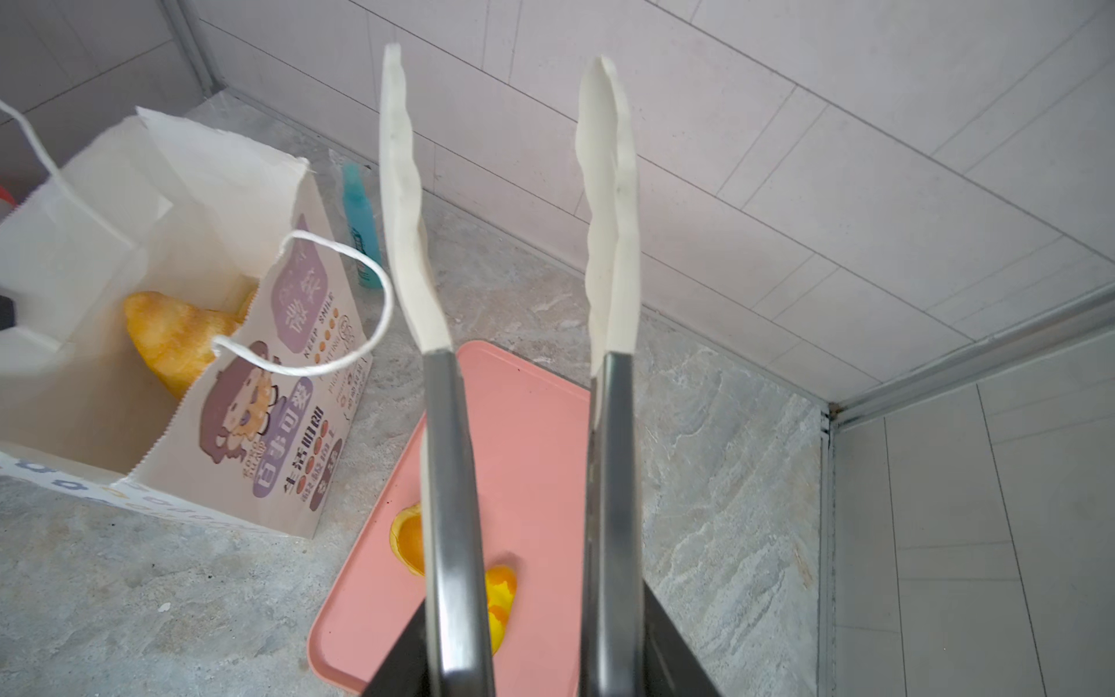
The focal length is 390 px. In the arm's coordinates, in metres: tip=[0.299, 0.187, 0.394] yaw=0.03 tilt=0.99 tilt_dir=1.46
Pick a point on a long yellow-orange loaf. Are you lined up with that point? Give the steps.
Long yellow-orange loaf: pixel (172, 330)
Going straight down, the gripper lands at: (532, 601)
Offset right in the picture ≈ -0.219 m
Offset up in the picture ≈ 0.159 m
Picture right, in the arm's axes = (cos(yaw), sin(yaw)) = (cos(0.03), sin(0.03)) = (1.000, 0.030)
Picture up, in the arm's axes = (-sin(yaw), cos(yaw)) = (-0.030, 1.000)
Move = offset right × picture right + offset up × picture up = -0.219 × (1.000, 0.030) + 0.159 × (-0.030, 1.000) = (-0.224, 0.152) m
Goal = tip + move = (0.299, 0.187) + (-0.224, 0.152) = (0.075, 0.339) m
Distance to move = √((-0.224)² + 0.152²) = 0.271 m
Lined up (within 0.02 m)? 0.271 ≥ 0.02, so no
